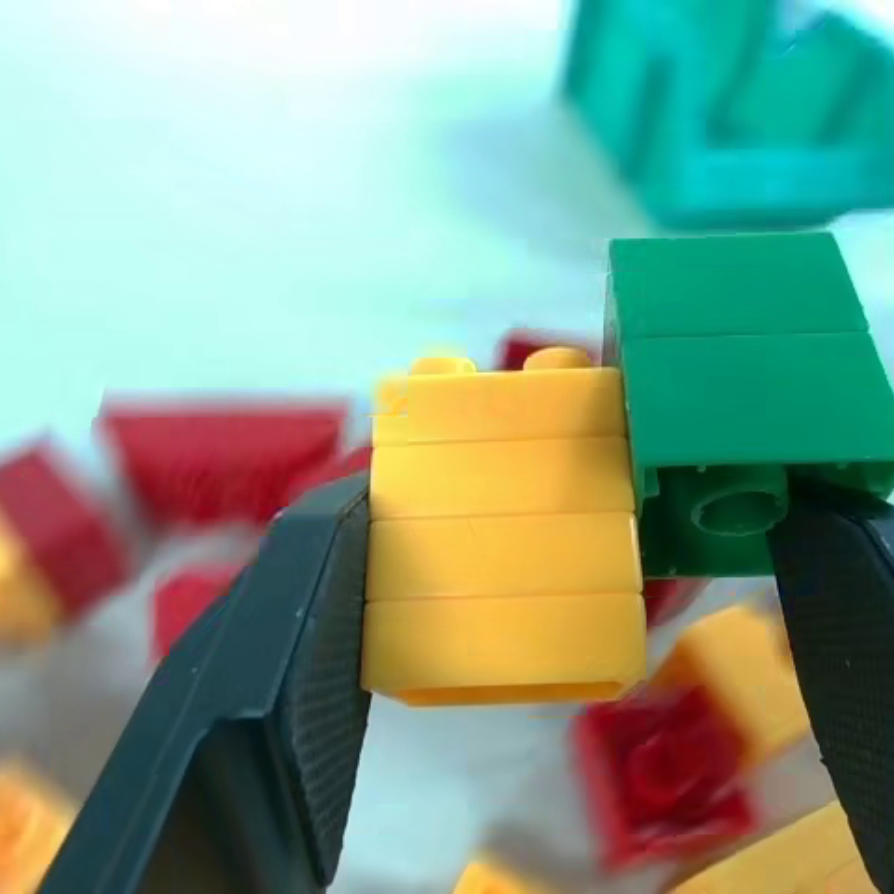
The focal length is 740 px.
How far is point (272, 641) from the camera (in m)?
0.064
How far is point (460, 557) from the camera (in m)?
0.091
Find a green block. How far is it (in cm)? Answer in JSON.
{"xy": [764, 284], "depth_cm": 10.1}
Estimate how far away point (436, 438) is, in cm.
10.2
